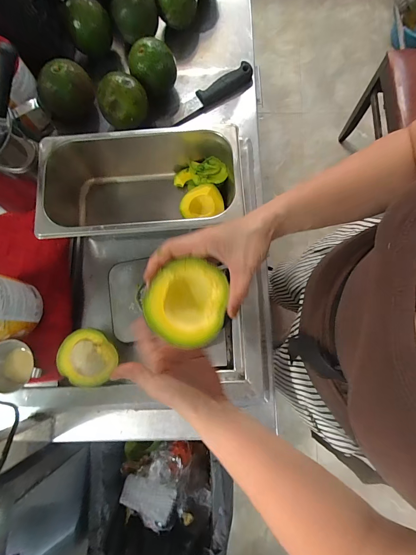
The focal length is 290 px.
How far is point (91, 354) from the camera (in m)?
0.422
